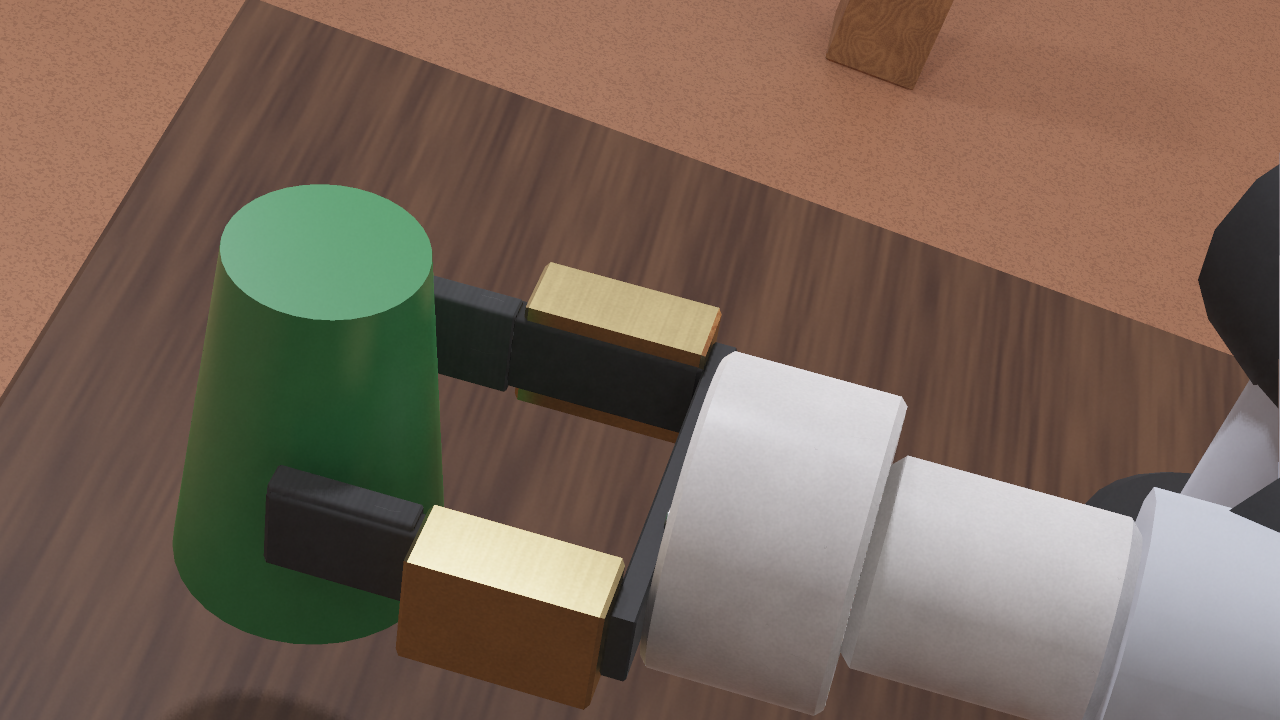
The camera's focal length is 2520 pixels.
Please compute the straight-line distance between the spot at pixel (545, 400) and the cup near (308, 398). Roughly is fine.

8 centimeters

Say the depth of the cup near (308, 398). Roughly is fine.

54 centimeters

how far away is the spot at pixel (733, 154) from the camera in this shot
Roughly is fine.

205 centimeters

